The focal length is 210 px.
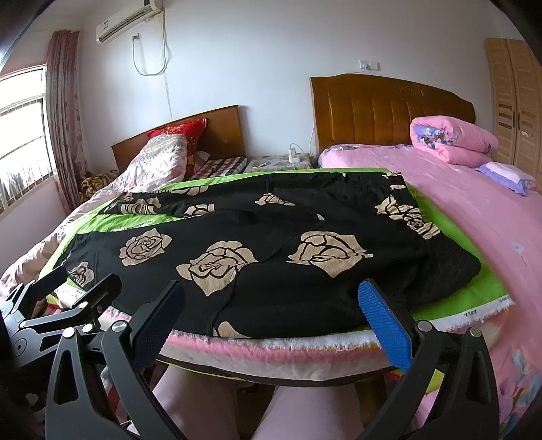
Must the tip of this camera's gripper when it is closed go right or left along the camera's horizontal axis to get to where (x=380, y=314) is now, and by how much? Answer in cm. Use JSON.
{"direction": "right", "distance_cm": 4.9}

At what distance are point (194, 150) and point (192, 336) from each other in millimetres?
1539

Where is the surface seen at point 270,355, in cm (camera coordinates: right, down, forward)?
(-0.1, 13.0, 17.9)

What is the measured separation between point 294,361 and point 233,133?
173.7 centimetres

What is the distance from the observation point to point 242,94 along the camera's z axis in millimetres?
1474

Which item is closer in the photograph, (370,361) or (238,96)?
(370,361)

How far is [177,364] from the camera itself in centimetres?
21.4

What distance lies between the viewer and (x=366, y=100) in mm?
1299

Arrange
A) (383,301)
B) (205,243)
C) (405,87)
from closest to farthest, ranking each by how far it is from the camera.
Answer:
(383,301) < (205,243) < (405,87)

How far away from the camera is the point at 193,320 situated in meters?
0.209

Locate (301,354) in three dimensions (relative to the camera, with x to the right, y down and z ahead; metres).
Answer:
(0.029, 0.126, 0.174)

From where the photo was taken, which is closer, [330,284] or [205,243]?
[330,284]

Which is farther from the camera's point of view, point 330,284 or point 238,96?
point 238,96

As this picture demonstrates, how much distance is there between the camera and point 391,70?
4.009 feet

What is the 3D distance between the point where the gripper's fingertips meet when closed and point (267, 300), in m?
0.103

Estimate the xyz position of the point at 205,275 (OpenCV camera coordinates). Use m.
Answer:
(-0.088, 0.068, 0.264)

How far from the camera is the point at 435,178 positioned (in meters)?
0.745

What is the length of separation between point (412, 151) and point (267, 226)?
1.357 m

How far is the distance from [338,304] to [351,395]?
201 mm

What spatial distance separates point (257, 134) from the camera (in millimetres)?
1650

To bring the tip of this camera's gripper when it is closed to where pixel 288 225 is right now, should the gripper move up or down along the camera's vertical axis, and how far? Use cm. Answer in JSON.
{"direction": "up", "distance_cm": 3.5}

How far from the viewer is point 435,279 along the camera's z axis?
0.645ft

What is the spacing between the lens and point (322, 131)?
148.2 cm

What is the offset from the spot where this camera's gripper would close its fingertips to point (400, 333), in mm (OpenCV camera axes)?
(49, 6, -68)

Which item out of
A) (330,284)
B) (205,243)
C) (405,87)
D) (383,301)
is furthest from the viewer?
(405,87)

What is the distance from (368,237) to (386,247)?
36 mm

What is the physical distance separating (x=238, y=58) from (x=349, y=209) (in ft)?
5.491
